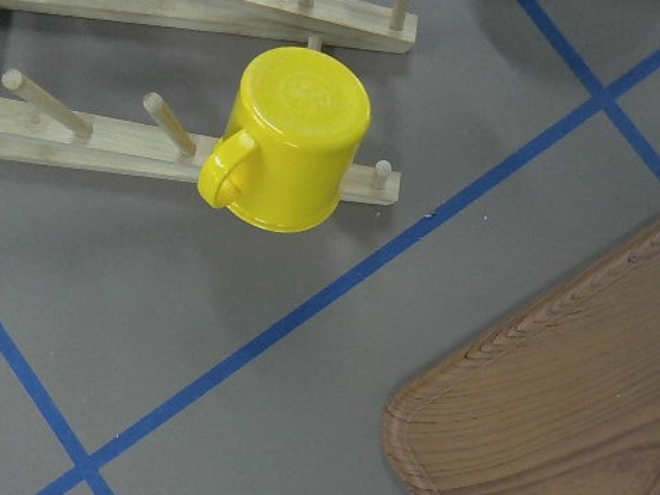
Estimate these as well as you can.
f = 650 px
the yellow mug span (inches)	4
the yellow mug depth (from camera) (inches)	12
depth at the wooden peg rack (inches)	14
